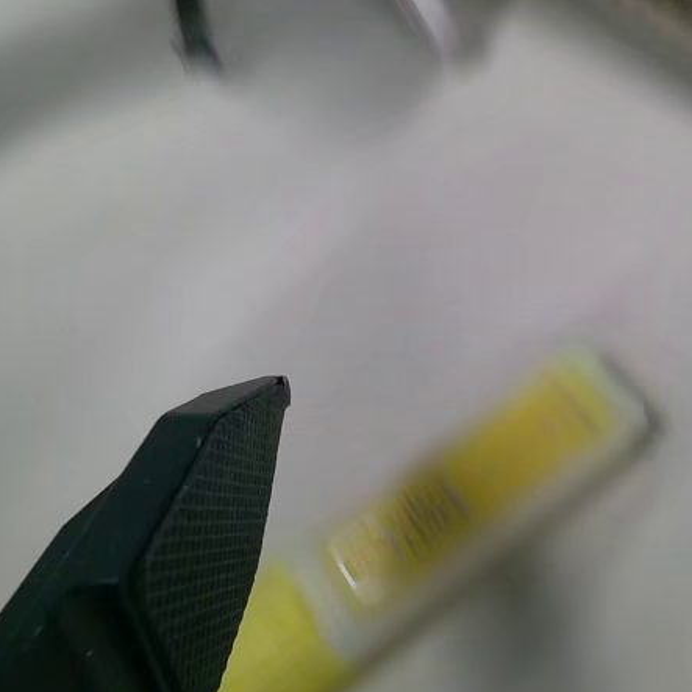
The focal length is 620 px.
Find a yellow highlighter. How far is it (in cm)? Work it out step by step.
Pixel: (327, 606)
Edge pixels: (371, 504), (444, 595)
Apparent size = √((444 − 371)² + (595 − 504)²) = 117 px
True size ≈ 2.4 cm
Depth = focal length × true size ÷ apparent size = 620 × 2.4 ÷ 117 = 12.7 cm
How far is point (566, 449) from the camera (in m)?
0.132
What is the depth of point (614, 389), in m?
0.136
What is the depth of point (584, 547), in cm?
13.0
